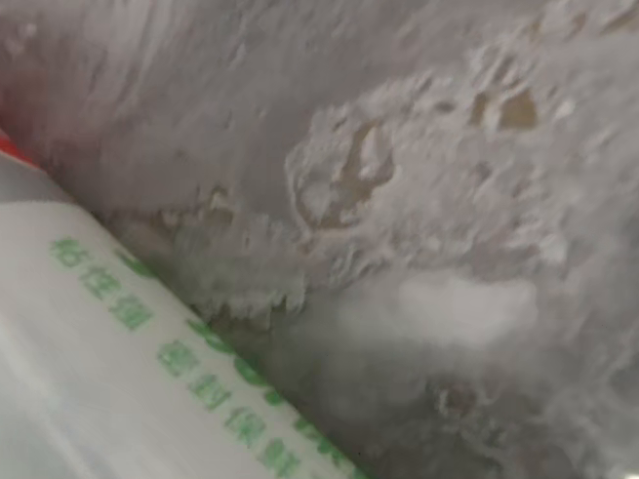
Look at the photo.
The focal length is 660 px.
Operator: Could you estimate how far pixel 583,338 is from the camera in mm?
Robot: 95mm
Operator: Could you estimate how far pixel 112,285 is from the camera in mm?
Robot: 103mm
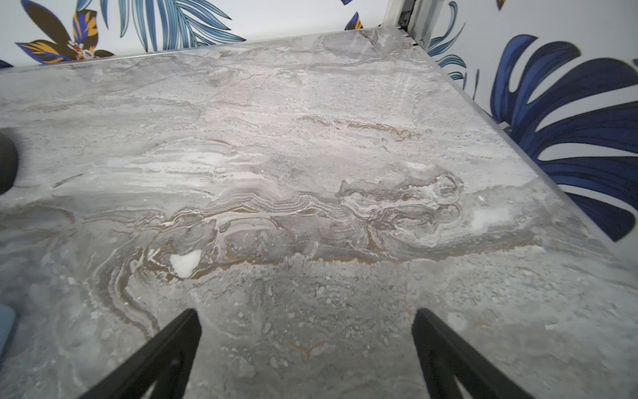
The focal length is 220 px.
Operator: Could you estimate how far pixel 103,345 is from the camera in mm?
Robot: 130mm
Operator: Could you estimate how far pixel 118,346 is from the camera in mm?
Robot: 130mm
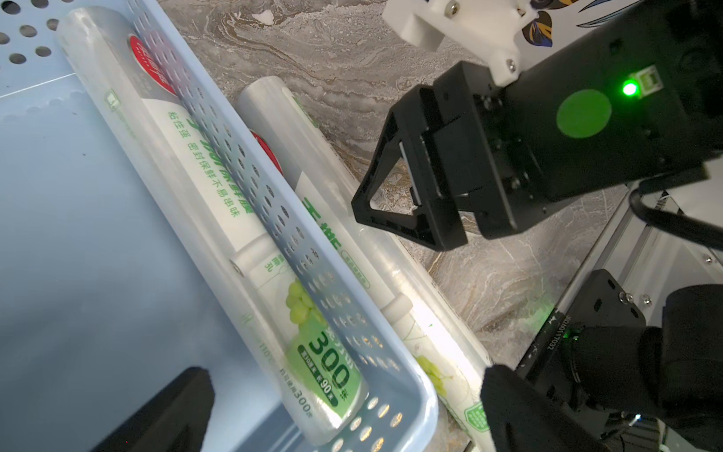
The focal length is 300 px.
Operator: Could you estimate how far pixel 331,297 is from the camera in mm?
Robot: 183mm
Operator: Could you estimate how far pixel 262,10 is from the camera in mm?
Robot: 289mm
